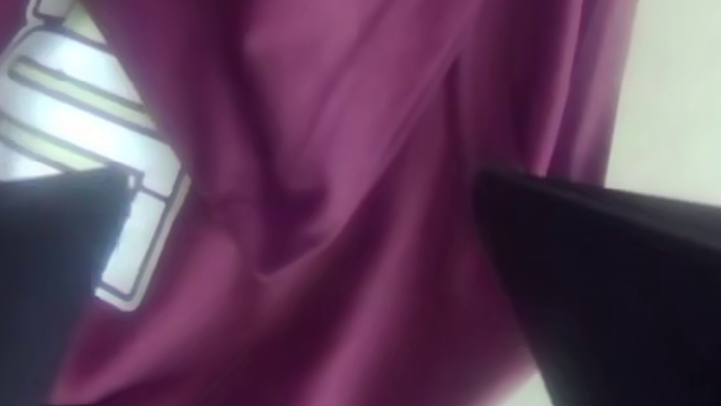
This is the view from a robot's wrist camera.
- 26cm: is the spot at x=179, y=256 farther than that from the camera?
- No
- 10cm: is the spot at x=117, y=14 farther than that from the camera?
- Yes
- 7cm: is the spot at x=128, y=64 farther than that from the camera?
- Yes
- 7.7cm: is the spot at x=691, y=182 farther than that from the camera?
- Yes
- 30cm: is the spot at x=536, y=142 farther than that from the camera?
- No
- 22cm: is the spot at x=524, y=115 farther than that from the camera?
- No
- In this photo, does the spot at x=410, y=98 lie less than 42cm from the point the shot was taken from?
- Yes
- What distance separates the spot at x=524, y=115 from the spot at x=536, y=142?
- The distance of the spot at x=524, y=115 from the spot at x=536, y=142 is about 0.9cm.
